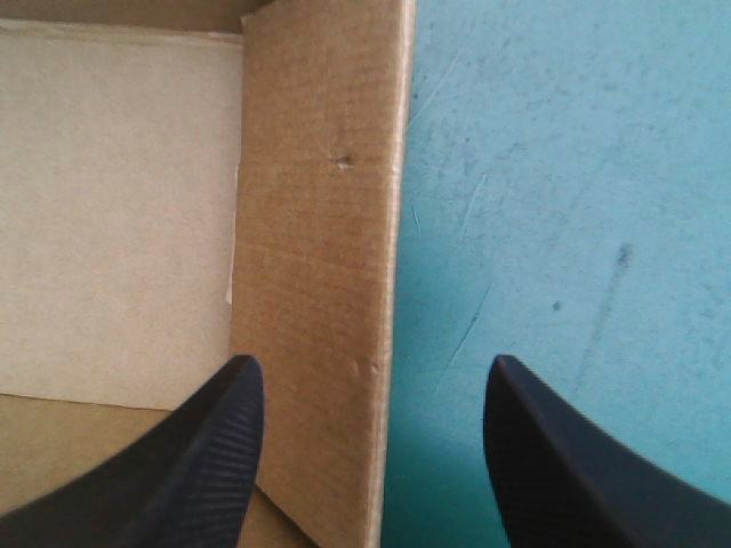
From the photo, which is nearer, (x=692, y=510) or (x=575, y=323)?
(x=692, y=510)

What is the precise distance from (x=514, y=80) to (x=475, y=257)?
0.271ft

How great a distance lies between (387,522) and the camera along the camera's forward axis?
0.264m

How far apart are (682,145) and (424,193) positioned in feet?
0.382

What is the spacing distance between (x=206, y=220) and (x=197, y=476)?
0.197 meters

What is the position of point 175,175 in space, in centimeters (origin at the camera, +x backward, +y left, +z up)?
(-26.6, 8.9, 3.4)

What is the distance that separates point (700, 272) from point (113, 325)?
0.270 meters

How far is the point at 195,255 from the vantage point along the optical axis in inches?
10.47

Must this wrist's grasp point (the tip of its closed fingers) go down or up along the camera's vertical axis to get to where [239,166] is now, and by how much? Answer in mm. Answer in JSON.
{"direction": "up", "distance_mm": 70}

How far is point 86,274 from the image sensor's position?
0.881 ft

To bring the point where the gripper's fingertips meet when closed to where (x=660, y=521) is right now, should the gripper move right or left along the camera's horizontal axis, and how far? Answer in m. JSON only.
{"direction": "right", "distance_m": 0.032}

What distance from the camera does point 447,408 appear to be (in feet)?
0.857

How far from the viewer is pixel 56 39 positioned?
0.879 feet

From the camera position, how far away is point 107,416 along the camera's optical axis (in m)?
0.258

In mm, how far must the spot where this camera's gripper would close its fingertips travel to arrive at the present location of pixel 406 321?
140

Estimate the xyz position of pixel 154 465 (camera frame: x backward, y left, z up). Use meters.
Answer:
(-0.078, 0.029, -0.030)

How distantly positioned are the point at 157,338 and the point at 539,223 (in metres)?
0.186

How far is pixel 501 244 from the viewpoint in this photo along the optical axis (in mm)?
259

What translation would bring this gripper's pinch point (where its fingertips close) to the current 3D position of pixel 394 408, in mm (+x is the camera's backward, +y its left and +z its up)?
(-140, -13, -42)

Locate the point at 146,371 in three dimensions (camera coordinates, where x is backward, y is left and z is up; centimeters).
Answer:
(-26.8, 10.3, -5.8)

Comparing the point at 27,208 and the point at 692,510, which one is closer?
the point at 692,510

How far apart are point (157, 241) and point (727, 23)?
0.278 m

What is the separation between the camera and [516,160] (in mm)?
259

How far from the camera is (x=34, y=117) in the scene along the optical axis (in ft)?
0.882

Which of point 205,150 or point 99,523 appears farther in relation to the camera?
point 205,150
